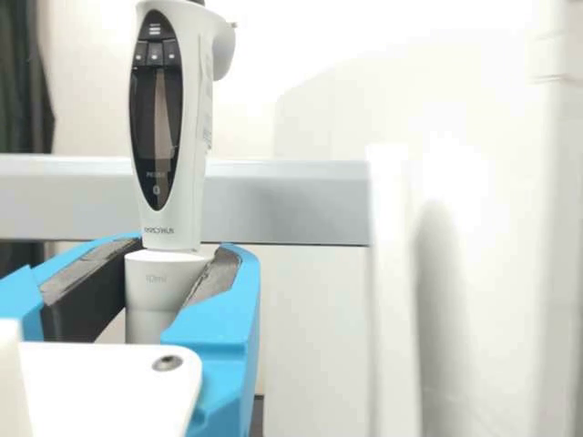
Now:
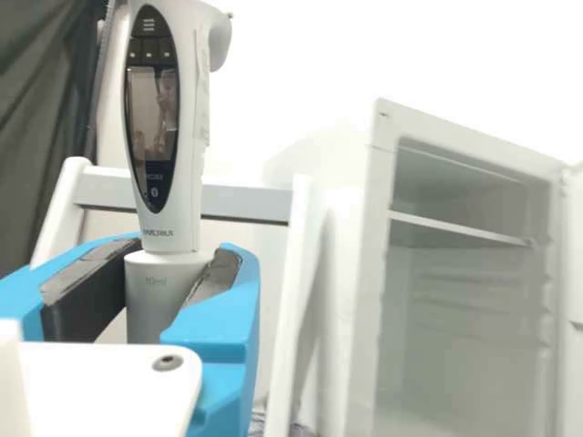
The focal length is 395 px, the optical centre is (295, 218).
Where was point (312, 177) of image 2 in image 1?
[384, 130]
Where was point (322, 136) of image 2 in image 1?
[401, 51]
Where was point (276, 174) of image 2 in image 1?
[303, 119]
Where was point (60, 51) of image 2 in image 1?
out of view
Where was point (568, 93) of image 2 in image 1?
out of view
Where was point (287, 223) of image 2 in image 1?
[366, 240]
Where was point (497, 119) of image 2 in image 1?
out of view
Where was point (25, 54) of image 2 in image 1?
out of view
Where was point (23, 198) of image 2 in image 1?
out of view
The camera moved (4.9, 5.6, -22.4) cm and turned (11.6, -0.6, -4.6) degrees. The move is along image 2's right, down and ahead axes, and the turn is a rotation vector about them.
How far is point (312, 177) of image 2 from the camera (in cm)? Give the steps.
Match in image 1: (384, 130)
Lens distortion: small
Corrected for the turn = (384, 130) rotated by (-11.6, 0.6, 4.6) degrees = (390, 219)
Disparity in x = 390 − 312 = 78 px
Pixels from centre = 390 − 295 = 95 px
Depth = (focal length × move right − pixels from centre × move ahead) ÷ disparity = (395 × 4.9 − 95 × (-22.4)) ÷ 78 = (1935.5 − (-2128)) ÷ 78 = 4063.5 ÷ 78 = 52.1 cm
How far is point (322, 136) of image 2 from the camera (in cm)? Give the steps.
Match in image 1: (401, 51)
Lens distortion: small
Corrected for the turn = (401, 51) rotated by (-11.6, 0.6, 4.6) degrees = (408, 147)
Disparity in x = 408 − 322 = 86 px
Pixels from centre = 408 − 295 = 113 px
Depth = (focal length × move right − pixels from centre × move ahead) ÷ disparity = (395 × 4.9 − 113 × (-22.4)) ÷ 86 = (1935.5 − (-2531.2)) ÷ 86 = 4466.7 ÷ 86 = 51.9 cm
